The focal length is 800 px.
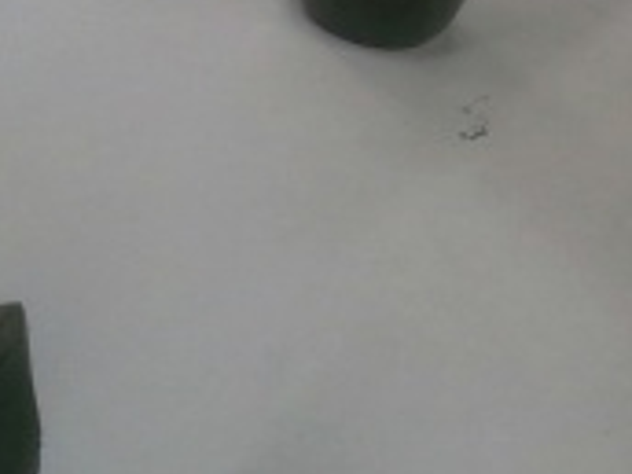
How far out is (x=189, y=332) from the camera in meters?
0.183

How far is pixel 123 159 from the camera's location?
22.4 cm

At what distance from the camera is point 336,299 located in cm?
20.1

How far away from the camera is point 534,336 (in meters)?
0.206

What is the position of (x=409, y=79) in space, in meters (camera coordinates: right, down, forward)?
(0.032, -0.055, 0.289)

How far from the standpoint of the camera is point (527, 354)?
0.658 feet

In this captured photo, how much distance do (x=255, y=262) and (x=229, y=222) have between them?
0.016m

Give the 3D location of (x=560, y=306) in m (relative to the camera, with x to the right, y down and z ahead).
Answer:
(0.065, 0.019, 0.217)

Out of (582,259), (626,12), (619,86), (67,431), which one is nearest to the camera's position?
(67,431)

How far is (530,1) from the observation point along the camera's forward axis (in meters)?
0.357

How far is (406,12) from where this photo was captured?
0.943ft

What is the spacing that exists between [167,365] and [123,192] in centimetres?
5.9

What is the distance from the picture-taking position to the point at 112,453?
0.156 m

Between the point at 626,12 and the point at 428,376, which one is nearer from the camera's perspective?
the point at 428,376

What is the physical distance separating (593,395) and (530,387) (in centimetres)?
1.6

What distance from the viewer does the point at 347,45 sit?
297mm

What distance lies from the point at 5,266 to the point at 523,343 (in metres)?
0.129

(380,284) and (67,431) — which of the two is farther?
(380,284)

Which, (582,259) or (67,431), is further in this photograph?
(582,259)

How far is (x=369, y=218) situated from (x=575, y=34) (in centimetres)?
16.6

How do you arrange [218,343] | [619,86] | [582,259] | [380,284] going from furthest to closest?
1. [619,86]
2. [582,259]
3. [380,284]
4. [218,343]

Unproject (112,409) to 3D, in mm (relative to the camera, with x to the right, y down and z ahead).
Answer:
(-43, 36, 163)

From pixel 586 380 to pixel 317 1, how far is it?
166 mm
